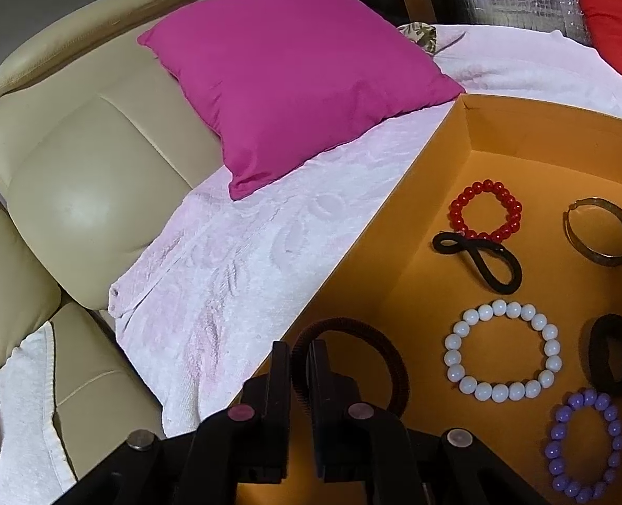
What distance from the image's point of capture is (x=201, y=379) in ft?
0.750

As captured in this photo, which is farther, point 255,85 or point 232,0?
point 232,0

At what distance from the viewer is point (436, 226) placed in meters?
0.227

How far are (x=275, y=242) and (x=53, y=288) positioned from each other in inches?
18.36

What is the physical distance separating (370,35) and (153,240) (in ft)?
1.407

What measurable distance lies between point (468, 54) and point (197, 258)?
584 millimetres

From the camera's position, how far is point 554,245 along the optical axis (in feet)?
0.564

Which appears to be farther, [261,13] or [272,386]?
[261,13]

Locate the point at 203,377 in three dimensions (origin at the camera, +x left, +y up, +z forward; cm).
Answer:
(8.4, -9.8, 22.9)

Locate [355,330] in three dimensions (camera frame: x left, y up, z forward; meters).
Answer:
(-0.019, -0.032, 0.132)

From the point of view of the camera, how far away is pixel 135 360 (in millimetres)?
304

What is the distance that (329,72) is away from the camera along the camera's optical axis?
1.184 ft

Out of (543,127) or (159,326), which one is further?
(159,326)

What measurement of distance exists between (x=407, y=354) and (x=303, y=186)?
22.6cm

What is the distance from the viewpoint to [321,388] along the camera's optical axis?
8.3 centimetres

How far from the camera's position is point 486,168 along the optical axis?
0.820 feet

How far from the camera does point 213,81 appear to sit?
0.354 m

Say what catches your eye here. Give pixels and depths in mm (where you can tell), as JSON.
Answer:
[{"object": "thick black scrunchie", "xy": [616, 356]}, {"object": "red bead bracelet", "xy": [485, 212]}, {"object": "purple bead bracelet", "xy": [585, 447]}, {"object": "dark brown hair band", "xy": [378, 353]}, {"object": "orange box", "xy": [467, 128], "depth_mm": 257}, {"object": "magenta pillow", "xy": [294, 71], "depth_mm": 355}]
